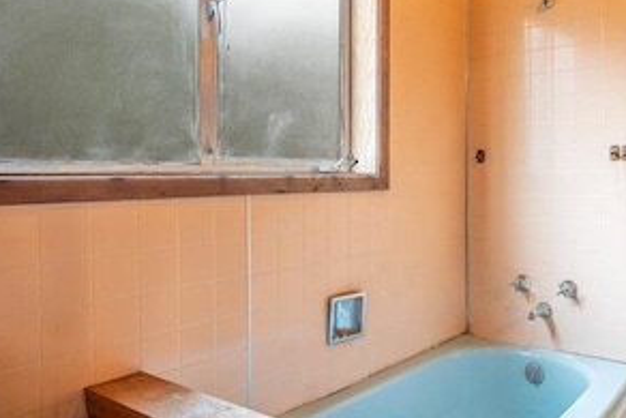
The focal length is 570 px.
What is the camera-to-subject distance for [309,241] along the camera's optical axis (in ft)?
6.17

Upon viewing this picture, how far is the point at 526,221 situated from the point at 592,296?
0.40 metres

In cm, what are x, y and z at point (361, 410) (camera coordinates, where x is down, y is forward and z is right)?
(66, 197, 18)

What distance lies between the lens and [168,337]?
1585 mm

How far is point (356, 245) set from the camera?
6.68ft

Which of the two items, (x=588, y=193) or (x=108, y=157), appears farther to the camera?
(x=588, y=193)

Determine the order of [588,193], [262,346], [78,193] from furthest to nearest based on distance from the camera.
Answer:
[588,193] → [262,346] → [78,193]

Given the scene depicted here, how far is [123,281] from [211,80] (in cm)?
60

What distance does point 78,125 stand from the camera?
151 centimetres

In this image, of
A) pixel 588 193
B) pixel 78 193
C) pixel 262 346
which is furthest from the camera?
pixel 588 193

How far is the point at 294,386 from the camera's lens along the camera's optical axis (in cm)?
188

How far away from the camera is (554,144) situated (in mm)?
2188

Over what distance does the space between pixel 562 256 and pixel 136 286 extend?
5.20 feet

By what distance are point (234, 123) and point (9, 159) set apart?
0.58m

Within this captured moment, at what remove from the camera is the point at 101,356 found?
1.48 m

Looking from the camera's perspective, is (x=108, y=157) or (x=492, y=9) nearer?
(x=108, y=157)

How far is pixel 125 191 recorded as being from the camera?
1476mm

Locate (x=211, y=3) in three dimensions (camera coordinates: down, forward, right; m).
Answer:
(-0.60, 1.69, -0.27)

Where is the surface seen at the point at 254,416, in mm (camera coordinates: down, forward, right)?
(430, 1300, -104)

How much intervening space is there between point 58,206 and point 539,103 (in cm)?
175

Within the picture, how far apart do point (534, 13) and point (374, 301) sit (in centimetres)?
135

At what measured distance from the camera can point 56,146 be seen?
1.48 meters
